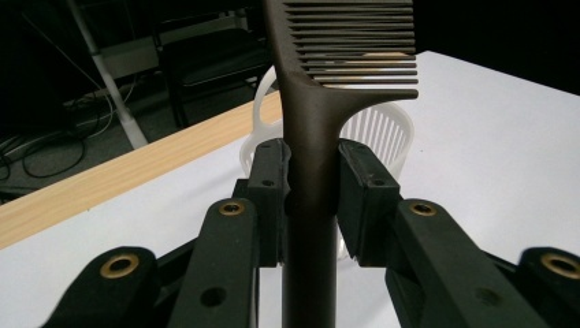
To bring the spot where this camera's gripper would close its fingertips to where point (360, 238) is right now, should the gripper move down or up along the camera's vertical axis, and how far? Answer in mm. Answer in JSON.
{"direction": "down", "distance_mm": 18}

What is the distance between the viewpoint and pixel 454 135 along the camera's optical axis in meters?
0.369

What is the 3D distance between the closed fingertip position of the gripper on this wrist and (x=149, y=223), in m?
0.233

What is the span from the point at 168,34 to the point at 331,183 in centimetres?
158.5

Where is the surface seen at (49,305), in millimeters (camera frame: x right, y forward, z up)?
(-188, 230, -111)

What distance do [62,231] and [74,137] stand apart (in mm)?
1502

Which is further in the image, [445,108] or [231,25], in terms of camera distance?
[231,25]

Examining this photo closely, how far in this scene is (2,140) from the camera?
4.632 feet

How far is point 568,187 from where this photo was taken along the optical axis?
0.300 meters

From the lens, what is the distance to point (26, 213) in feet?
1.071

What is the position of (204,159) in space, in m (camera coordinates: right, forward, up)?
(-0.102, 0.353, 0.006)

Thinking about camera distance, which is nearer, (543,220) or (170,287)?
(170,287)

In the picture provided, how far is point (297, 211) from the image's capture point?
0.098 metres

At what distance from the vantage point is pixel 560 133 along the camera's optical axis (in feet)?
1.204

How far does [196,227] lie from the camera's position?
11.05 inches

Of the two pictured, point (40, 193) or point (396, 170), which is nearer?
point (396, 170)

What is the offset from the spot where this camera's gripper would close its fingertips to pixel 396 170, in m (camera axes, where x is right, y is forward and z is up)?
(0.066, 0.100, -0.002)

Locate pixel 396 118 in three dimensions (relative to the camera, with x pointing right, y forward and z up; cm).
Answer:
(8.9, 25.1, 3.9)

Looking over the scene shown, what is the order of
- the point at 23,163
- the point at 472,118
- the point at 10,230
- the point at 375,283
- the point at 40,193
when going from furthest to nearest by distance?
1. the point at 23,163
2. the point at 472,118
3. the point at 40,193
4. the point at 10,230
5. the point at 375,283

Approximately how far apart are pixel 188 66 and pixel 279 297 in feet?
3.358

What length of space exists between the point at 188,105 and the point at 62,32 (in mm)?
627

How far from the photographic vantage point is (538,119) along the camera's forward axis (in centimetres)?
39.0

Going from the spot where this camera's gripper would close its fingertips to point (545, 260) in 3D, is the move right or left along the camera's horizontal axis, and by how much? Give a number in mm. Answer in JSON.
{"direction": "right", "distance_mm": 42}

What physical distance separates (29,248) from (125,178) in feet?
0.381

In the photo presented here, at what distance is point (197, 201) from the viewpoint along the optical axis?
30.5 cm

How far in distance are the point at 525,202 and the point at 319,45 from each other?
299mm

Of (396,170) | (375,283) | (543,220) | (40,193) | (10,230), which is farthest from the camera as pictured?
(40,193)
